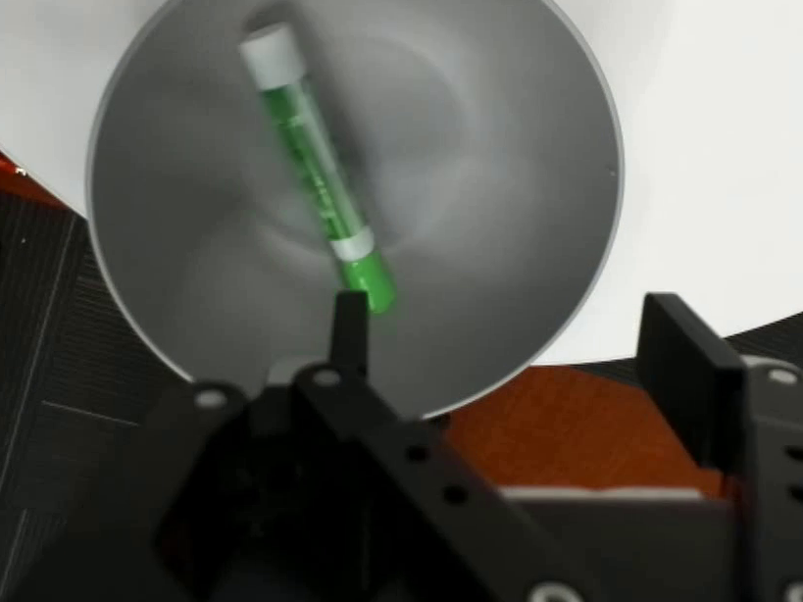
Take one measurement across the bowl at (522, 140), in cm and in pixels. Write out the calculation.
Physical size: about 16.5 cm
Edge pixels: (93, 123), (620, 206)
Apparent size = sqrt((620 - 93)^2 + (206 - 123)^2) = 533 px
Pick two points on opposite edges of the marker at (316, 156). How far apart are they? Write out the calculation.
Physical size: about 11.8 cm
Edge pixels: (260, 29), (385, 310)
Apparent size = sqrt((385 - 260)^2 + (310 - 29)^2) = 308 px
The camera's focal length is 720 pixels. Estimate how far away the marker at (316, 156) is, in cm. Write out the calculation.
Distance from the camera = focal length * physical size / apparent size = 720 * 11.8 / 308 = 27.6 cm
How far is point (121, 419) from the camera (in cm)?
125.3
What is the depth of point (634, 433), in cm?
124.5
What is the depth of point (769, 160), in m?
0.309
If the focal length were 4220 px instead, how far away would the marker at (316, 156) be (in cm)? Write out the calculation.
Distance from the camera = focal length * physical size / apparent size = 4220 * 11.8 / 308 = 161.7 cm
